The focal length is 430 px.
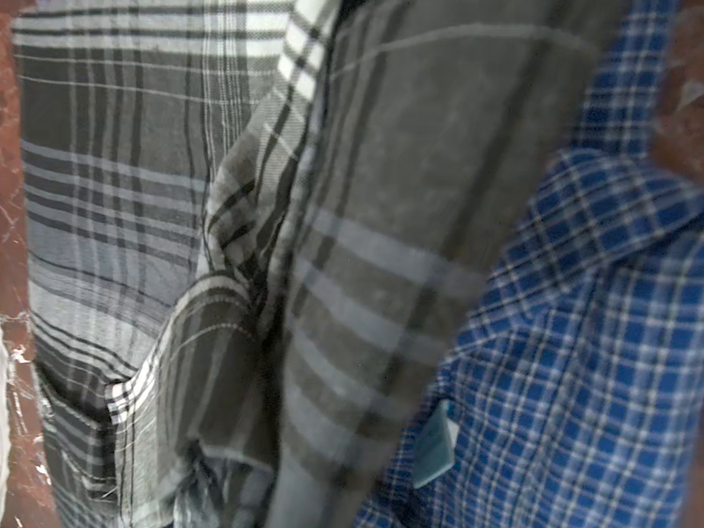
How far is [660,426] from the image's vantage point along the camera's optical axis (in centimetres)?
12.2

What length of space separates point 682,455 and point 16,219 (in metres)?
0.31

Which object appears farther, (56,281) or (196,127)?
(56,281)

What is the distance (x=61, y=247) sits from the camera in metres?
0.16

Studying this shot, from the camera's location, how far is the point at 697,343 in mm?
116

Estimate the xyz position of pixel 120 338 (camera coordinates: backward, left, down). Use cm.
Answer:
(-15.8, 9.4, 2.8)

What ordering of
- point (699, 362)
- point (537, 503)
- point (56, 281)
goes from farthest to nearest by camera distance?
1. point (56, 281)
2. point (537, 503)
3. point (699, 362)

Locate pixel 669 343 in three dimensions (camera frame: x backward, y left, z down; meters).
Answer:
(-0.117, -0.068, 0.018)

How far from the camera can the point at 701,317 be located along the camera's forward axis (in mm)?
115

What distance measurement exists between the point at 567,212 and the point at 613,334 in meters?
0.03

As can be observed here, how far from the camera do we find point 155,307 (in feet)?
0.49

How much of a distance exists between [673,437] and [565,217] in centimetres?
5.5

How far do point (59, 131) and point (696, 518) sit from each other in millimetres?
261

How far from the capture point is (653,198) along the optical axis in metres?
0.11

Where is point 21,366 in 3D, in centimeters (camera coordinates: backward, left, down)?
(-26.0, 23.8, 6.9)

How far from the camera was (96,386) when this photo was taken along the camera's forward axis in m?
0.17

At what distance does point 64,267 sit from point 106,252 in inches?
1.05

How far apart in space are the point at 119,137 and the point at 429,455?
0.15 m

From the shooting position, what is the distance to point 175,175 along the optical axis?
0.459ft

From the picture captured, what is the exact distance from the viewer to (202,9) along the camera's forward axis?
127 millimetres

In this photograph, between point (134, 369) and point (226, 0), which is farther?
point (134, 369)

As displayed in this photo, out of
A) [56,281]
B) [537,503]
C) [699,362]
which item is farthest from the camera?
[56,281]

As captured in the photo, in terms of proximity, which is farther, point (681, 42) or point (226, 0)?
point (681, 42)
